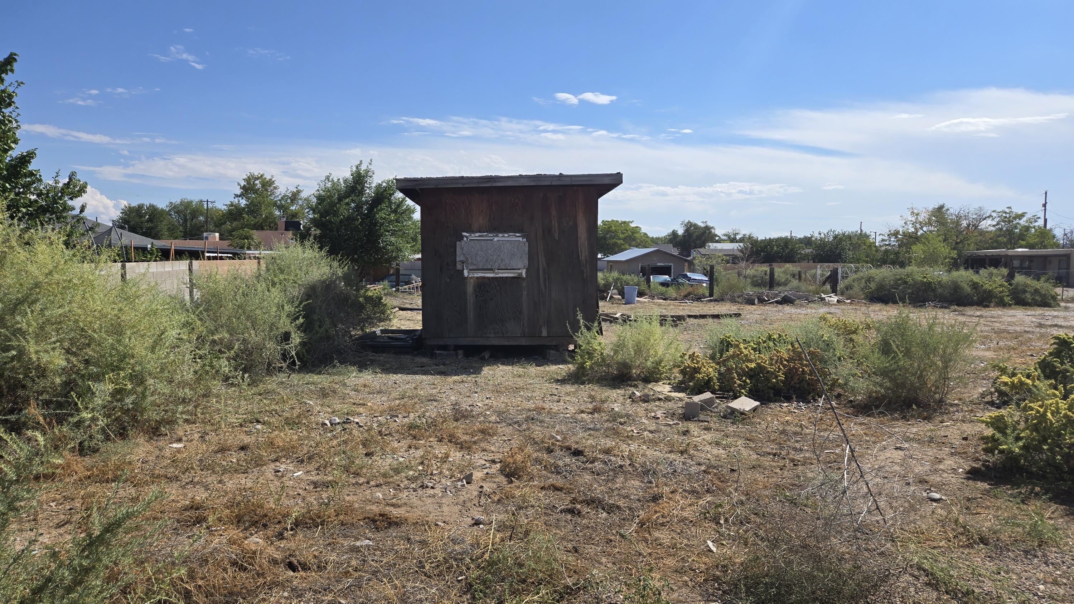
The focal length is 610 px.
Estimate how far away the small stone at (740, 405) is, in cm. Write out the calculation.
Opposite edges: (726, 404), (757, 408)
Physical span ≈ 32.0 cm
Apparent span = sqrt((757 - 726)^2 + (408 - 404)^2) = 31 px
Depth = focal length * physical span / apparent span = 610 * 32.0 / 31 = 629.7 cm
